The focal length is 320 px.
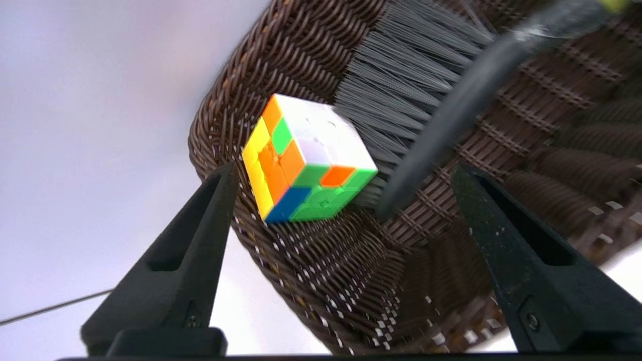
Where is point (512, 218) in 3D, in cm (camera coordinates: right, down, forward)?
(5.6, 1.1, 9.3)

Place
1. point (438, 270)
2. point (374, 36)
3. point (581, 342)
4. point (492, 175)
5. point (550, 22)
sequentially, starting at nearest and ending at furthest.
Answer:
point (581, 342)
point (550, 22)
point (374, 36)
point (438, 270)
point (492, 175)

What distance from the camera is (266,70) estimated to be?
0.200m

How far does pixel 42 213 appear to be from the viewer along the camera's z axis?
0.212 m

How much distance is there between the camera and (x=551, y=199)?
15.6 cm

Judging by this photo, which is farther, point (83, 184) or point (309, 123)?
point (83, 184)

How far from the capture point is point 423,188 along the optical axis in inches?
9.14

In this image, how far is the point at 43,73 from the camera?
0.148 m

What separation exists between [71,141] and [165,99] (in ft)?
0.185

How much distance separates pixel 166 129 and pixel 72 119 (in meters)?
0.052

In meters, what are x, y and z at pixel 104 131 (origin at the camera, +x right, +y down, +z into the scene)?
(-0.128, -0.030, 0.190)

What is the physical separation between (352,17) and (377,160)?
93 millimetres

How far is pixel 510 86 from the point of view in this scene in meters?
0.212

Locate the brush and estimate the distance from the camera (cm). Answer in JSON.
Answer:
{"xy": [451, 115], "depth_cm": 16.7}

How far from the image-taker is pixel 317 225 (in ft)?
0.745

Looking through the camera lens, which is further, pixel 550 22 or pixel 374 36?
pixel 374 36

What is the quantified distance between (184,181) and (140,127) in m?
0.080

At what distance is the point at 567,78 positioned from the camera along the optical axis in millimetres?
199
